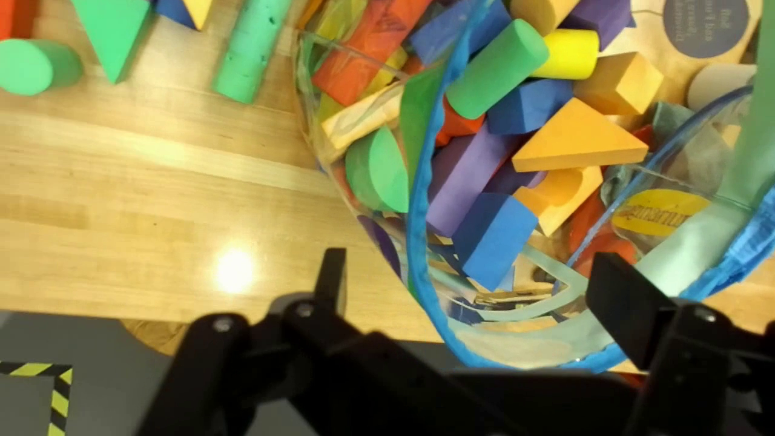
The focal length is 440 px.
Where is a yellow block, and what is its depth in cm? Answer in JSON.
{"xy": [570, 54], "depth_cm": 34.8}
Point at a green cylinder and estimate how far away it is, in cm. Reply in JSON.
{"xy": [496, 70], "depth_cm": 32.1}
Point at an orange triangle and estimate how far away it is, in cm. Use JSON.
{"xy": [579, 138], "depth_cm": 36.0}
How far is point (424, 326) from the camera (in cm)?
59.3
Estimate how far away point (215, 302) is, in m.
0.490
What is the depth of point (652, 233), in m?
0.418
